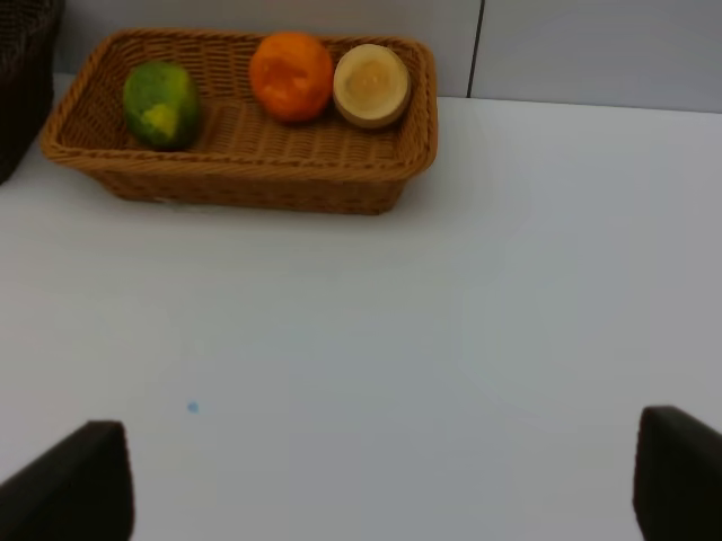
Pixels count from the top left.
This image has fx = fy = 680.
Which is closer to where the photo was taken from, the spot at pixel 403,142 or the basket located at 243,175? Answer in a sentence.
Pretty sure it's the basket located at 243,175.
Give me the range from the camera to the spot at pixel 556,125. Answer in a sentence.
It's 61.8 cm away.
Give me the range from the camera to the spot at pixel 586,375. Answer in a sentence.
The camera is 43.9 cm from the spot at pixel 586,375.
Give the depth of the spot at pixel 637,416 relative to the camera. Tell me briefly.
42.0 cm or so.
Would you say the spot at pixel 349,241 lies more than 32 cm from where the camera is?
Yes
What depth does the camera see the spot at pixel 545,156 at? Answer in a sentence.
It's about 59.0 cm away.
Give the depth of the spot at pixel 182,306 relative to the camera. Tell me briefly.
Roughly 47.9 cm.
